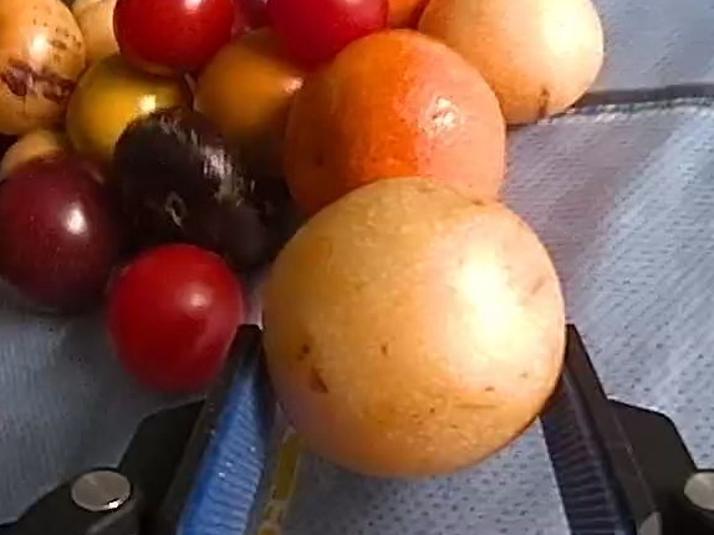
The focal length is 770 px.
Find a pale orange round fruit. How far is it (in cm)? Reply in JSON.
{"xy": [413, 329], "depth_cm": 9.5}
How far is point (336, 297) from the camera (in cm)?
9.9
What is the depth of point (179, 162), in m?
0.158
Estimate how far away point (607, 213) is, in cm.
16.4
